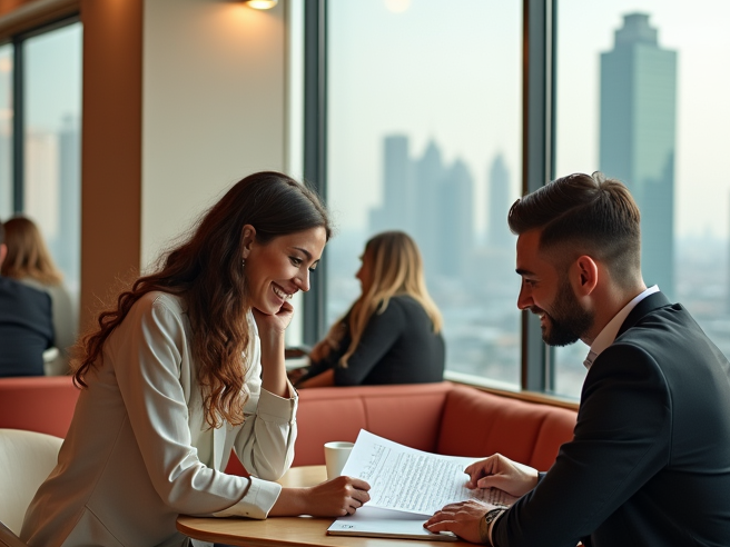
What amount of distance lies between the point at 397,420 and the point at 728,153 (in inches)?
57.9

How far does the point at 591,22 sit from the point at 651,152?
2.02ft

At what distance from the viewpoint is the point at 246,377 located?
2.31 metres

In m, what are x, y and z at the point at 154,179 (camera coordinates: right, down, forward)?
(-1.00, -0.44, 5.19)

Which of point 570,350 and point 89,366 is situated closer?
point 89,366

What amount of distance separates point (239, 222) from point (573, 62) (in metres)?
2.45

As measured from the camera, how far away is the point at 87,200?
5693 millimetres

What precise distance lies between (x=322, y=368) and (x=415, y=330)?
42cm

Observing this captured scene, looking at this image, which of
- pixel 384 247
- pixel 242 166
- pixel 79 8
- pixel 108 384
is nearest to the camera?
pixel 108 384

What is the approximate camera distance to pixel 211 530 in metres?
1.86

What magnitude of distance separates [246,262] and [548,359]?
2.29 metres

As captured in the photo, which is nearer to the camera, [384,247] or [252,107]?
[384,247]

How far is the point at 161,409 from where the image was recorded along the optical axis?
1998mm

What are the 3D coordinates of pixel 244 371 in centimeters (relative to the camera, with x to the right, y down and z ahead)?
(-24, 20, 217)

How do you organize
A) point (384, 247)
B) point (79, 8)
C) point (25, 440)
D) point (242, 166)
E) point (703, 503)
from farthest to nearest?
point (79, 8), point (242, 166), point (384, 247), point (25, 440), point (703, 503)

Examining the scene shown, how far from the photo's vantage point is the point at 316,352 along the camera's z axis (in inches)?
169

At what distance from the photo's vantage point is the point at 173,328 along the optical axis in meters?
2.05

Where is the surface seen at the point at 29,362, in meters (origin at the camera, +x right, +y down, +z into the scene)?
(-1.29, 0.34, 4.21)

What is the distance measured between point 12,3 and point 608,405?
724 centimetres

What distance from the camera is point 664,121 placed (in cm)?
383

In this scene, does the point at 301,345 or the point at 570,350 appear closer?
the point at 570,350

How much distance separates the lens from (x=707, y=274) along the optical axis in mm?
3663

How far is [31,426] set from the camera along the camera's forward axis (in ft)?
11.7
